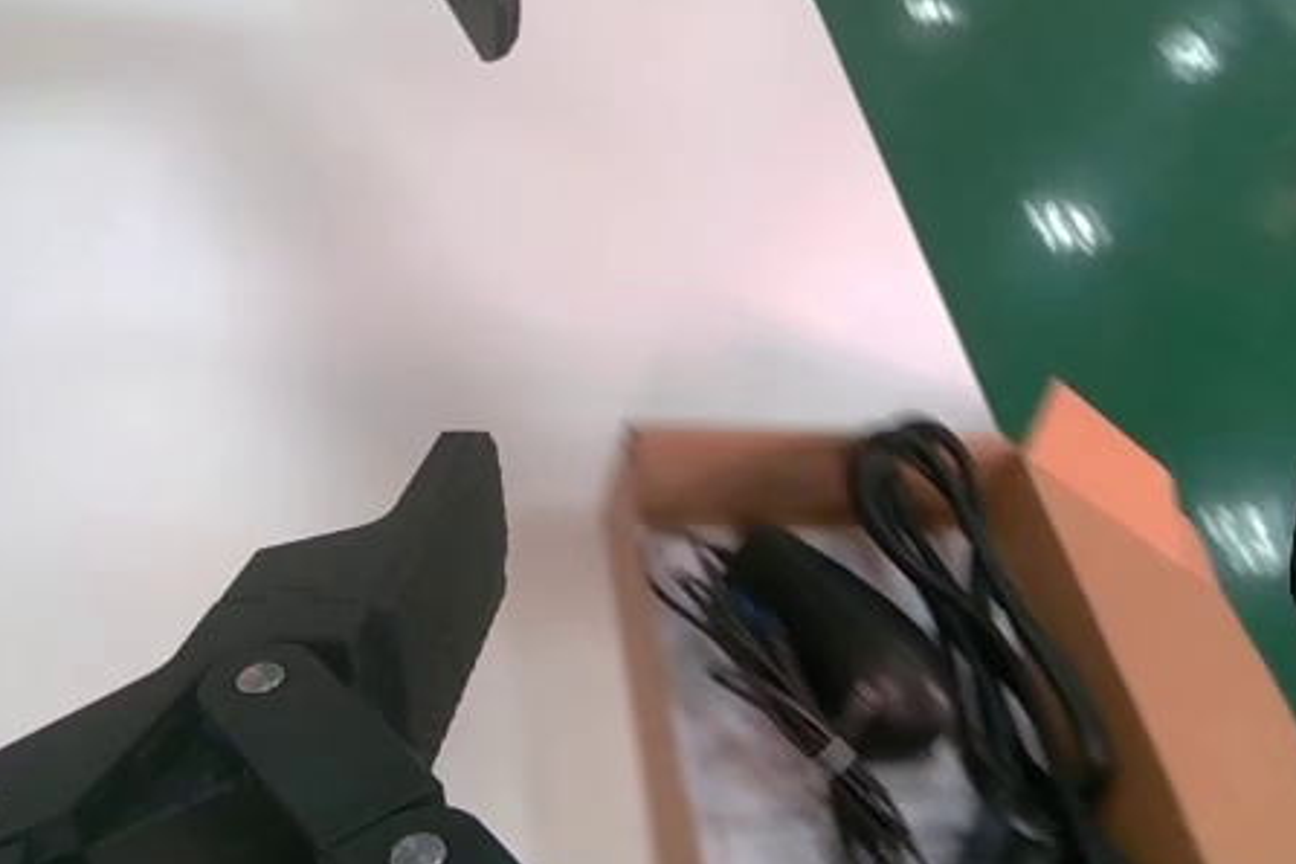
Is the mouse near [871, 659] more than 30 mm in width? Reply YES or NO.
YES.

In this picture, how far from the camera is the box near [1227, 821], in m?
Approximately 0.467 m.

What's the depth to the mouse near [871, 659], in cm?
Approximately 45.7 cm.

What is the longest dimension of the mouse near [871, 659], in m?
Approximately 0.104 m.

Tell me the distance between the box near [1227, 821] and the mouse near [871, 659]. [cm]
Approximately 14.7 cm.

